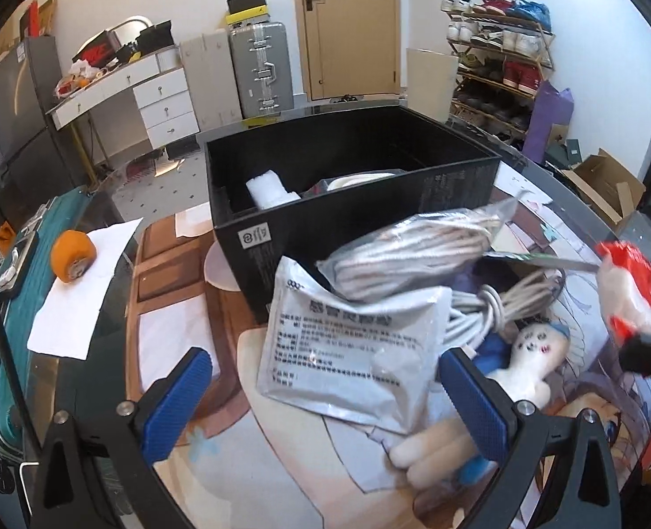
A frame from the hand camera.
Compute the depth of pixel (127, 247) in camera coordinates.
Around 21.6 cm
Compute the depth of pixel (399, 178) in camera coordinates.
Around 12.0 cm
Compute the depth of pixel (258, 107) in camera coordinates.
Around 148.9 cm
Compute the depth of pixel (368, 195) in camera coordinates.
Around 12.0 cm
